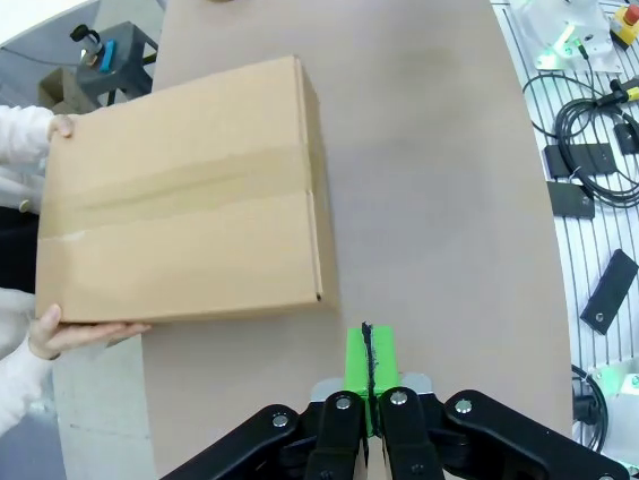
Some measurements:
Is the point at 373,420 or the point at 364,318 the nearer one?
The point at 373,420.
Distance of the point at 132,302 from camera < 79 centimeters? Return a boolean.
True
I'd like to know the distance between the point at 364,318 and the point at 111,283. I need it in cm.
30.4 centimeters.
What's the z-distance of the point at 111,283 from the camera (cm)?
38.1 centimeters.
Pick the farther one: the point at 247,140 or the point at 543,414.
The point at 543,414.
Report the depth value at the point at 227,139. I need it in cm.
38.3 centimeters.
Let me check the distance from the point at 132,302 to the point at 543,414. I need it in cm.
51.6 centimeters.
